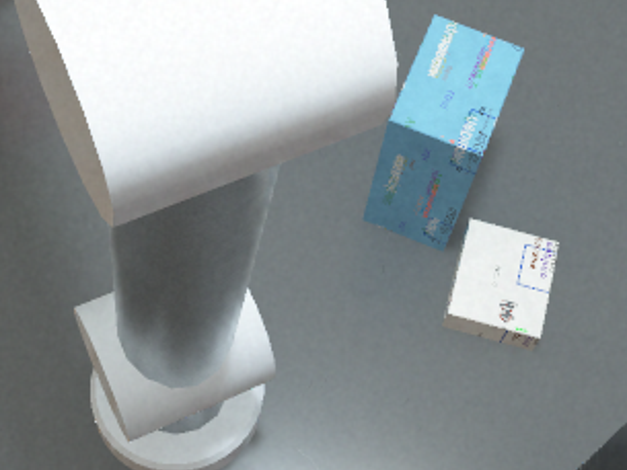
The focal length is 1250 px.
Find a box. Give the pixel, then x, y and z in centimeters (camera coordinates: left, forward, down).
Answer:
[440, 132], at (-8.8, 86.3, -7.1)

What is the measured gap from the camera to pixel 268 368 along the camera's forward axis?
81.1 cm

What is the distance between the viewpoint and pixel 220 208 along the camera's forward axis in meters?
0.486

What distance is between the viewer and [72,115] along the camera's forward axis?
0.407 m

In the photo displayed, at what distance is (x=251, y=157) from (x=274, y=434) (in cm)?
54.5

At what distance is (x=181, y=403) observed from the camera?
79.4 centimetres

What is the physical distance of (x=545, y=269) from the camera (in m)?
0.972

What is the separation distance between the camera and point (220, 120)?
395mm

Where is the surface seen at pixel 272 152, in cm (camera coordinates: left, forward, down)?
(1.4, 41.7, -2.7)

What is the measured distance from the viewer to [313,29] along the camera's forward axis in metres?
0.395

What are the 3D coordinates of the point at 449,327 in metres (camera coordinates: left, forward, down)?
(-0.106, 0.974, 0.072)

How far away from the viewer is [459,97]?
0.876 m
